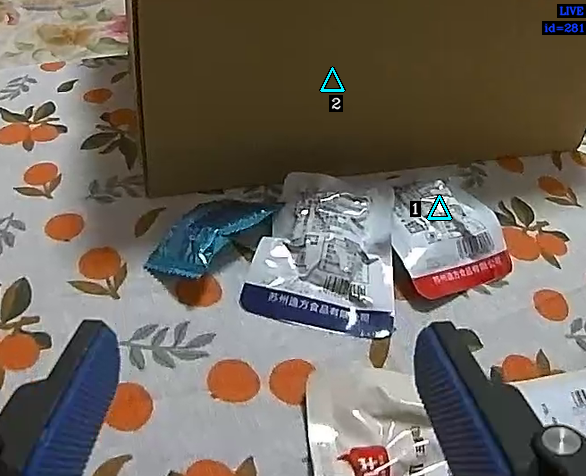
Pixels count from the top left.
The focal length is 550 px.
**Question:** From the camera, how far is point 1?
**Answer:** 27.0 cm

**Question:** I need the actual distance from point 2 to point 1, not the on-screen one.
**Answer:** 8.3 cm

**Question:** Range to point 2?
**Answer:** 26.0 cm

